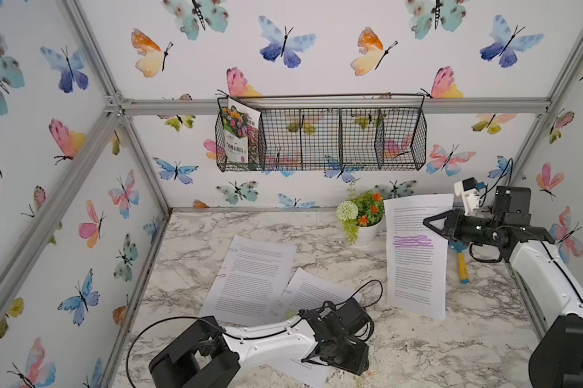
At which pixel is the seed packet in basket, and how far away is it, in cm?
(238, 121), 90.1 cm
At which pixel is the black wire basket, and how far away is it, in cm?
(357, 131), 98.7 cm
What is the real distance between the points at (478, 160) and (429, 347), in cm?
62.5
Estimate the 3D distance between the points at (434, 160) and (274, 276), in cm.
63.5
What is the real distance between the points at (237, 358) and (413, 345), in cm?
58.5
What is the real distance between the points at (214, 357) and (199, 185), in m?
0.820
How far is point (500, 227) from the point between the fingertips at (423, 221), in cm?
21.4
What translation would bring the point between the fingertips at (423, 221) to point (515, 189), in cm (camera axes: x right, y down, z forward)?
12.1, -5.0, -18.1
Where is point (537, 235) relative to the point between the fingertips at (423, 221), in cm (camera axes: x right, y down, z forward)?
13.4, 4.0, -22.6
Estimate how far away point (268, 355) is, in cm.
53.2
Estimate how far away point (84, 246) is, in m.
0.875
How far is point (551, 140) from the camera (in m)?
0.980
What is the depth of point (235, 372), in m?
0.462
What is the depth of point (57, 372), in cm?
76.2
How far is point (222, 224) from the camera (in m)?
1.195
